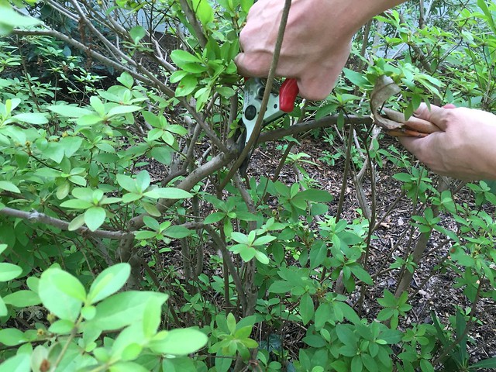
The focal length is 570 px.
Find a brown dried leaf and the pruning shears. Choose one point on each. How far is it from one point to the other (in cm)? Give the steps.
Brown dried leaf: pixel (381, 98), depth ≈ 52.5 cm
Pruning shears: pixel (271, 111), depth ≈ 54.1 cm
Difference in the image plane ≈ 10.1 cm
Depth difference = 54.1 - 52.5 = 1.6 cm
Straight-line distance = √(difference in the image plane² + depth difference²) = √(10.1² + 1.6²) = 10.2 cm
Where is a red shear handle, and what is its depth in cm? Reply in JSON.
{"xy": [287, 94], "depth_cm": 52.1}
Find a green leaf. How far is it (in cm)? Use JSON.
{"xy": [123, 309], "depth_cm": 31.9}
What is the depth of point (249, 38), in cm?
50.8
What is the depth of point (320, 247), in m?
0.618
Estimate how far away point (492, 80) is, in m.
0.688
